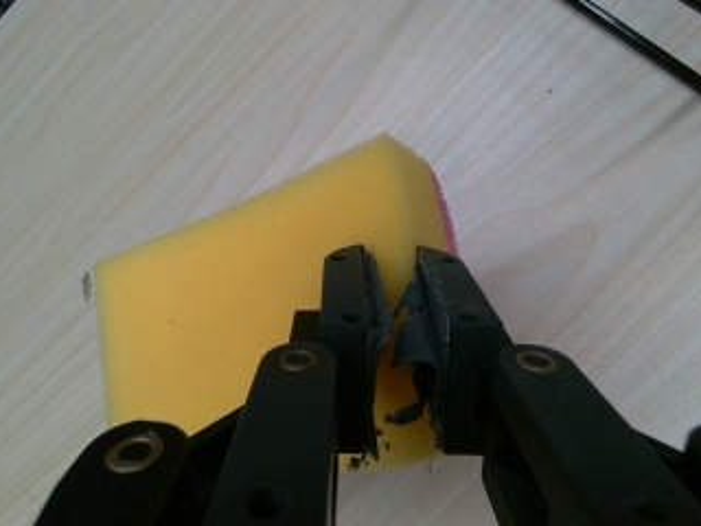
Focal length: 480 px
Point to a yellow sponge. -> (237,286)
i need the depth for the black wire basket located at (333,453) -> No black wire basket in view, so I can't say.
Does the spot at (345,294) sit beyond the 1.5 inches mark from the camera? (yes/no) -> Yes.
